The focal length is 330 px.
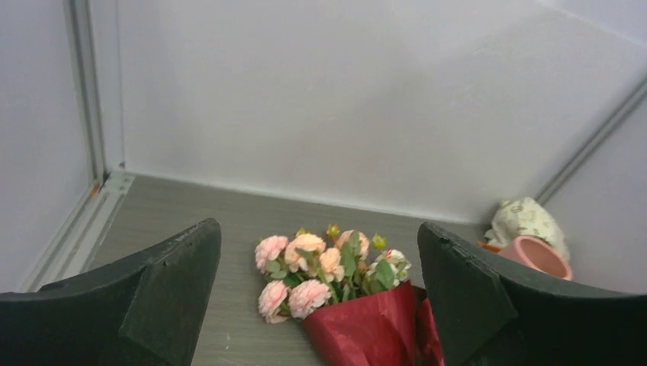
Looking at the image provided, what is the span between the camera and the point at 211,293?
1.928ft

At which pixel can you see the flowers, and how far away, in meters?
[320,267], 0.618 meters

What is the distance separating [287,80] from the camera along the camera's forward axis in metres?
0.684

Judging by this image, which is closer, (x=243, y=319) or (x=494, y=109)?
(x=243, y=319)

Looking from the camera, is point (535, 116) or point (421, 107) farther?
point (535, 116)

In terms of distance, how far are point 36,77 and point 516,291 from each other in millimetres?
663

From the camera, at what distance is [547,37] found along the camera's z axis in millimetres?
694

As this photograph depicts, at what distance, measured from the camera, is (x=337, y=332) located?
532 millimetres

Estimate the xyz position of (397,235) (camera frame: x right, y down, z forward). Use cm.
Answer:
(19.5, 13.3, 86.2)

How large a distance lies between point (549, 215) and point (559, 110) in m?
0.279

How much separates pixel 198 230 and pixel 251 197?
0.701 meters

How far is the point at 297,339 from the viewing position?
0.567 meters

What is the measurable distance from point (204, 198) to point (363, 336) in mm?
462

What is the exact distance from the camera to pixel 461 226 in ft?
3.279

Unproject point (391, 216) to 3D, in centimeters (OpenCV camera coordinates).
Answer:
(19.0, 8.8, 91.7)

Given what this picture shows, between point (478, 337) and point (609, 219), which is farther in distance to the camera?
point (609, 219)

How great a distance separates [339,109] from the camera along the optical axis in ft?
2.425

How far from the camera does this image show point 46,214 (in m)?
0.578
